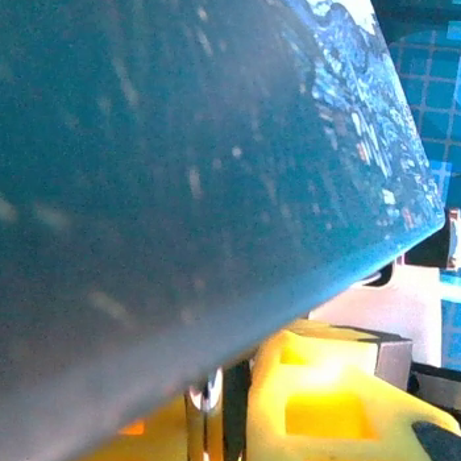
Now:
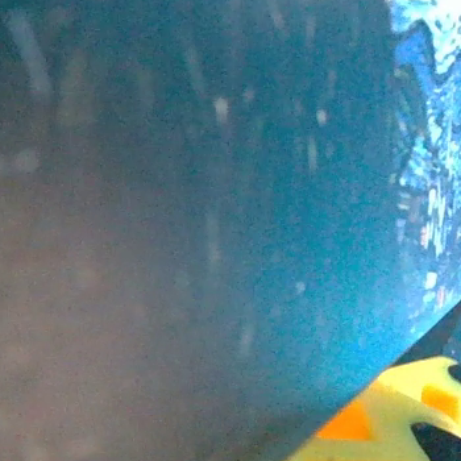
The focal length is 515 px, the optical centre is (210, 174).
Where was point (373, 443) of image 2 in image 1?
on the gripper
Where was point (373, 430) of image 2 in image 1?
on the gripper
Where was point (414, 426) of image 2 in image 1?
on the gripper
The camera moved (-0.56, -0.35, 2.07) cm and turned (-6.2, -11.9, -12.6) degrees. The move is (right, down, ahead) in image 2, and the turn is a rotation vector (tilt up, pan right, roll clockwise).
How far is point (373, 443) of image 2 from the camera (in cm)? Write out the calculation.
Same point in image 1: it moves with the camera, so can't triangulate
Depth by eye ~ 5.8 cm
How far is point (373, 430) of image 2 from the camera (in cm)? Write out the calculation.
Same point in image 1: it moves with the camera, so can't triangulate
Depth by eye ~ 6.0 cm
